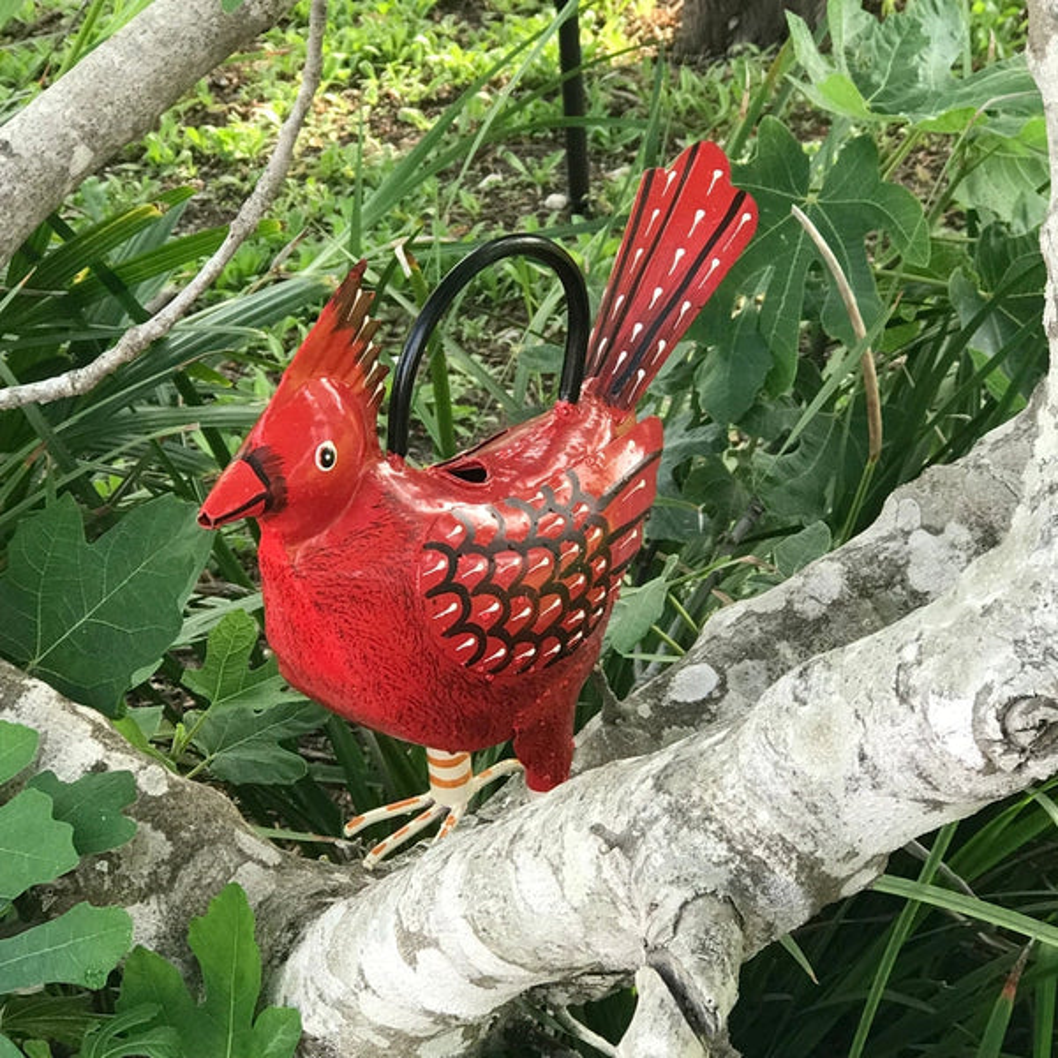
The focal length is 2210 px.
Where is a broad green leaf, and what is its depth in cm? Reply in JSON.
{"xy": [796, 253], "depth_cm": 121.2}
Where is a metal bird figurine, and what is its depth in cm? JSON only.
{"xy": [485, 519], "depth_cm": 96.2}
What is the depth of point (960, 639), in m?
0.763
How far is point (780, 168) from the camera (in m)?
1.199
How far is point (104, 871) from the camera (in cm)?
100.9
